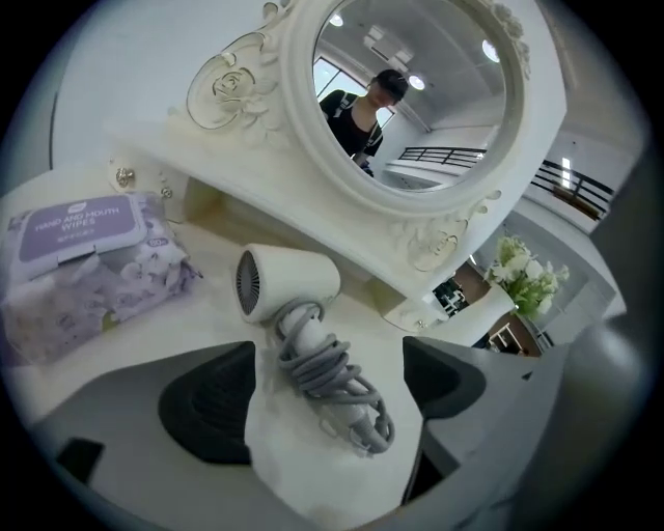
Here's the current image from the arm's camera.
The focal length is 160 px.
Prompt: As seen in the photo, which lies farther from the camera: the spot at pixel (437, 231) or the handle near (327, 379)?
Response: the spot at pixel (437, 231)

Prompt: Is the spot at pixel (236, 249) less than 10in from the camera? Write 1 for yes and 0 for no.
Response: 1

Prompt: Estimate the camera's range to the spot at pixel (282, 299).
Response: about 121mm

